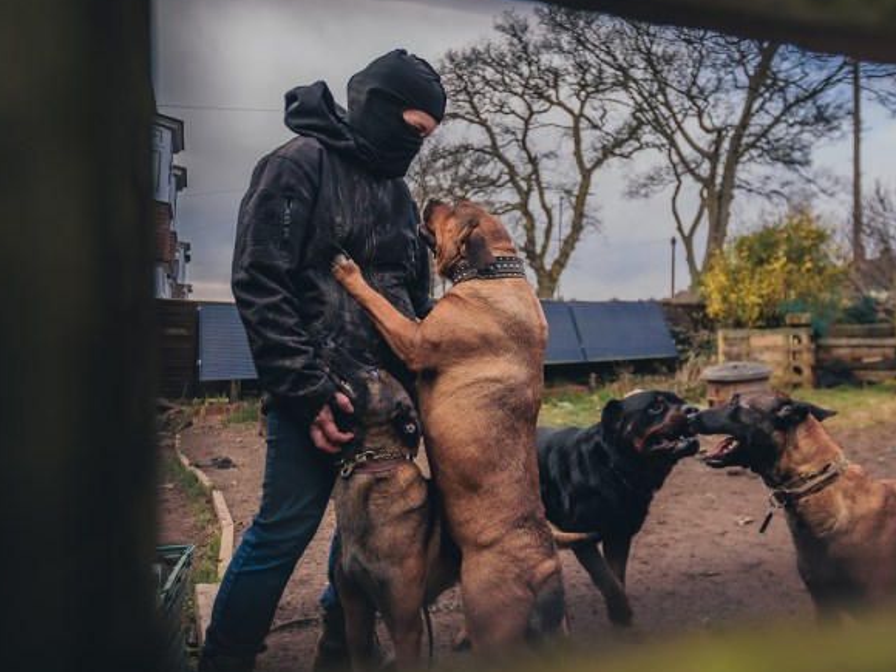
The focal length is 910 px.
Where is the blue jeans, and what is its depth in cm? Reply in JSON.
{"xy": [272, 541], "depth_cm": 255.5}
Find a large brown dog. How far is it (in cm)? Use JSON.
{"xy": [481, 420], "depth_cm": 248.5}
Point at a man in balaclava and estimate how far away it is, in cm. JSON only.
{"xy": [319, 320], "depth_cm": 261.9}
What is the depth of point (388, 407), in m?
2.552
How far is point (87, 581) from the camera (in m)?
0.698
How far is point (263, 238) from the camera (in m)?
2.537
